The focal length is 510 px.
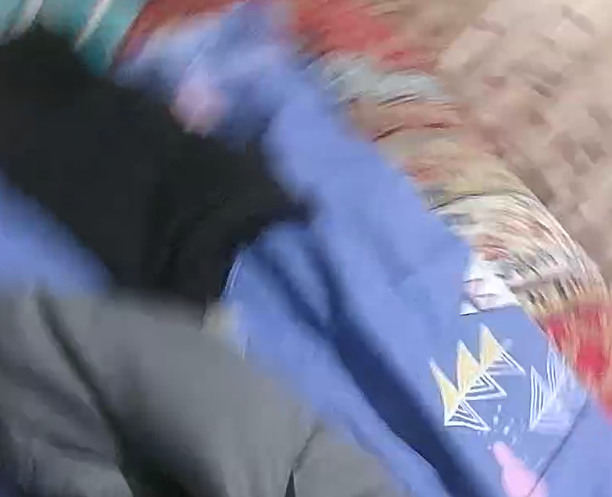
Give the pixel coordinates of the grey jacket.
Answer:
(135,390)

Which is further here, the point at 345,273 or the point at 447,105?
the point at 447,105

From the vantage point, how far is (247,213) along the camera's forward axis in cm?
42.9

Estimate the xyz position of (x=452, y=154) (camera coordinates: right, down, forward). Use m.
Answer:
(0.191, -0.129, 0.643)

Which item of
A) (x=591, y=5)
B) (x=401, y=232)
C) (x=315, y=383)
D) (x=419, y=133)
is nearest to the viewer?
(x=315, y=383)

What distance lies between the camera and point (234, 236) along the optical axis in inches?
17.47

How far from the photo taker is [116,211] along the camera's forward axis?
0.385m

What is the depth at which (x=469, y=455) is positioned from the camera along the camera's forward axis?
41.7 centimetres

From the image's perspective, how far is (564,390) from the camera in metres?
0.496

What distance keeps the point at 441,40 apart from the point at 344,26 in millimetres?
599

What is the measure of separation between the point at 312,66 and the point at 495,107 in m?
0.669

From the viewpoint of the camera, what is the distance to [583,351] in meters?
0.556

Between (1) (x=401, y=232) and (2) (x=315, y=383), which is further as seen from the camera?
(1) (x=401, y=232)

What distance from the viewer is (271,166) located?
1.751 ft

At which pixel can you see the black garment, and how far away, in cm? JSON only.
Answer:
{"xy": [113, 168], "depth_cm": 42.5}

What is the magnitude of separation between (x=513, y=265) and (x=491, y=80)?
77.0 cm

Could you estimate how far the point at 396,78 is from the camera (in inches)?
29.24

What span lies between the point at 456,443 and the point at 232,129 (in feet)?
1.436

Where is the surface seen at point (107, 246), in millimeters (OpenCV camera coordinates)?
(-150, -6, 365)
